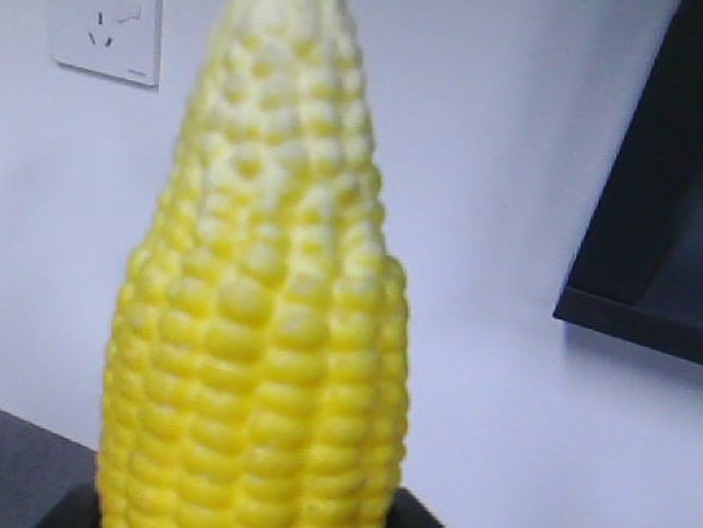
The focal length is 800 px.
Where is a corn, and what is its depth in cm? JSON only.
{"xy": [254, 382], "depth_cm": 9.0}
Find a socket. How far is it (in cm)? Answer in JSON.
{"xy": [105, 26], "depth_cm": 56.9}
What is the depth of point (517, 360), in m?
0.550
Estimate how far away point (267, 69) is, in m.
0.086
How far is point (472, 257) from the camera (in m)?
0.534
